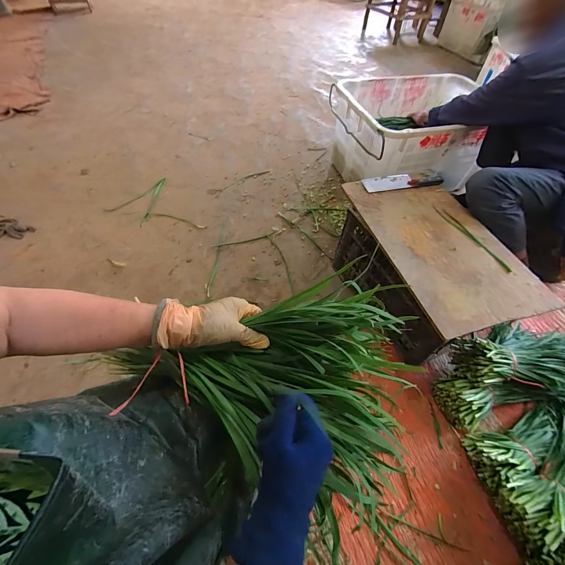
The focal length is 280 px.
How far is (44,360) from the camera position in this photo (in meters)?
0.772

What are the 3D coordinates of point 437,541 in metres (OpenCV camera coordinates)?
(0.350, 0.584, 0.628)

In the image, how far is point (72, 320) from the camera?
1.017ft

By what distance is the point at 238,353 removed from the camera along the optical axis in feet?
1.279

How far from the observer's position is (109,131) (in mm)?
1547

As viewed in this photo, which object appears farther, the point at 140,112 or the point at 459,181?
the point at 140,112

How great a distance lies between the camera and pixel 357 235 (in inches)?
34.85

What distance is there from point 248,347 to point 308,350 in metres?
0.084

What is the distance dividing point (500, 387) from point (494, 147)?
903 millimetres

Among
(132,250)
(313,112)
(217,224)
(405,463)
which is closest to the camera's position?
(405,463)

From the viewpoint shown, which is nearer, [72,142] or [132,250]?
[132,250]

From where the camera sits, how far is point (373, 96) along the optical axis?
132.6cm

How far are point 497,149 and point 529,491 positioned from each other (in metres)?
1.128

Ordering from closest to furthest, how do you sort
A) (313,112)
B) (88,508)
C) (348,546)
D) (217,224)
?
(88,508)
(348,546)
(217,224)
(313,112)

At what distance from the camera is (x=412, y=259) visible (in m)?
0.727

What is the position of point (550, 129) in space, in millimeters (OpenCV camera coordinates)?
(815, -466, 848)

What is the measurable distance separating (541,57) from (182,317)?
1187 mm

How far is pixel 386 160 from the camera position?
1.083 metres

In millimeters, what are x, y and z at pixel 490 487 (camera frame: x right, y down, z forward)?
(492, 483, 658)

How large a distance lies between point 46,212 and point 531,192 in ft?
5.648

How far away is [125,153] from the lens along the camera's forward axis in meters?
1.455

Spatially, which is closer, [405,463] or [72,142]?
[405,463]

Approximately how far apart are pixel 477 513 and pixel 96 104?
259.0cm
